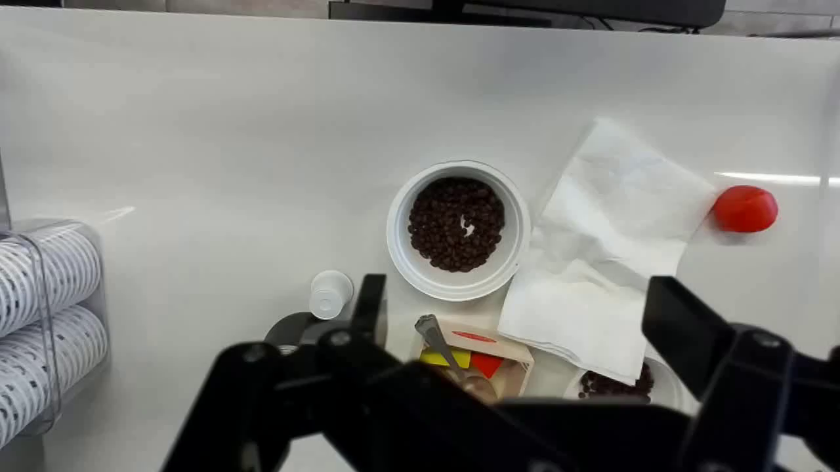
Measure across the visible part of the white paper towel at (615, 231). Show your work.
True size: about 26.0 cm
Edges: (563, 356), (651, 148)
Size in pixels = sqrt((651 - 563)^2 + (356 - 148)^2) = 226 px
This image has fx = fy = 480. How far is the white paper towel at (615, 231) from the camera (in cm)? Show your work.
Distance from the camera = focal length * true size / size in pixels = 480 * 26.0 / 226 = 55.2 cm
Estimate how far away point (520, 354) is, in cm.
55.7
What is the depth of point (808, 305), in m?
0.602
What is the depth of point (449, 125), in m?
0.544
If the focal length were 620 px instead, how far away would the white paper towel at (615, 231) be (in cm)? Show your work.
Distance from the camera = focal length * true size / size in pixels = 620 * 26.0 / 226 = 71.3 cm
